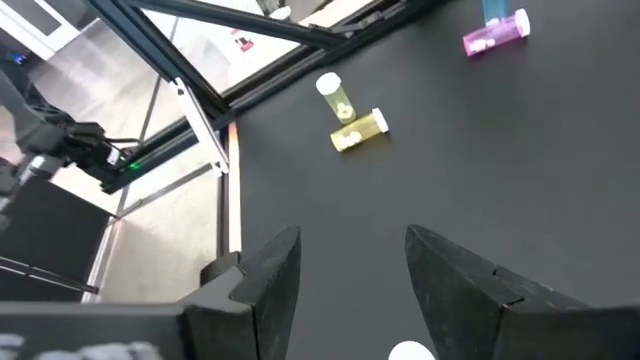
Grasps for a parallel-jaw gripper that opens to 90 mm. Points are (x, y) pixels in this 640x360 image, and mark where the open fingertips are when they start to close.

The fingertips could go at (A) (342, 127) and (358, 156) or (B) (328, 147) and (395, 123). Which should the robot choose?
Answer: B

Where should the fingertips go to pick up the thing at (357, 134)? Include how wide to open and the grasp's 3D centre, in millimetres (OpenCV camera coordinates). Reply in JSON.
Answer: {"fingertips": [[331, 152], [390, 118]], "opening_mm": 78, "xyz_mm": [46, -54, 376]}

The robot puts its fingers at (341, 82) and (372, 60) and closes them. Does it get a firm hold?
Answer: No

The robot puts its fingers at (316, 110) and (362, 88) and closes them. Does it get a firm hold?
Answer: Yes

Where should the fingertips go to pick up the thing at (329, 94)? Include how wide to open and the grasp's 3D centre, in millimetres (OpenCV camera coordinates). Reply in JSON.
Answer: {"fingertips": [[322, 110], [355, 89]], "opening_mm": 47, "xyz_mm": [21, -99, 392]}

